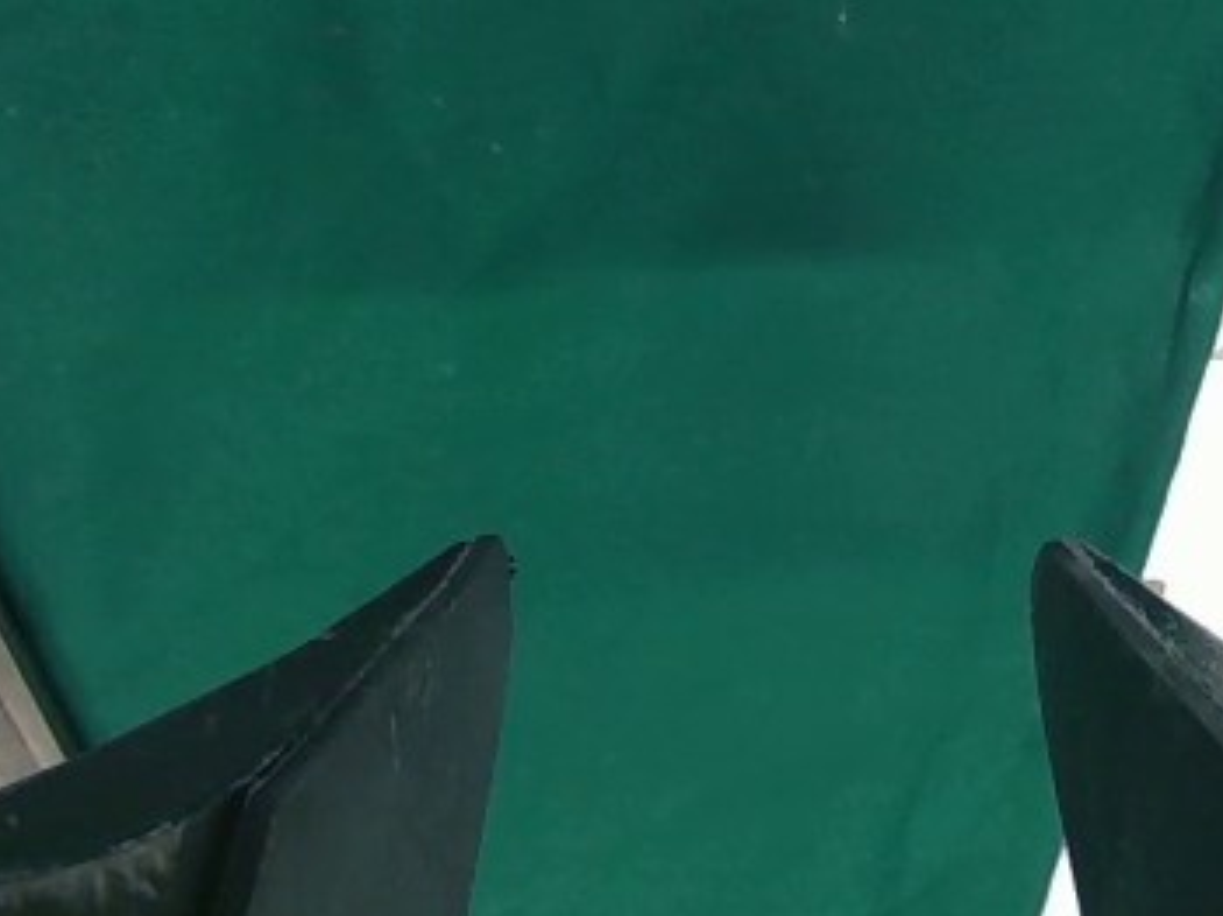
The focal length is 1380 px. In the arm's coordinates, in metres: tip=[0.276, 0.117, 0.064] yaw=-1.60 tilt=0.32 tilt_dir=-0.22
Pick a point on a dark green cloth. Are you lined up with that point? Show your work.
Dark green cloth: at (609, 57)
Going straight down, the gripper lands at: (749, 332)
Error right in the picture ≈ -0.017 m
Error up in the picture ≈ 0.041 m
Picture right, in the arm's axes = (cos(yaw), sin(yaw)) = (cos(-1.60), sin(-1.60)) = (-0.029, -1.000)
Picture up, in the arm's axes = (-sin(yaw), cos(yaw)) = (1.000, -0.029)
Move = error right × picture right + error up × picture up = -0.017 × (-0.029, -1.000) + 0.041 × (1.000, -0.029) = (0.041, 0.016) m
New position = tip + move = (0.276, 0.117) + (0.041, 0.016) = (0.317, 0.133) m
Length of the move = √(0.041² + 0.016²) = 0.044 m
Lined up (within 0.02 m)? 0.044 ≥ 0.02, so no
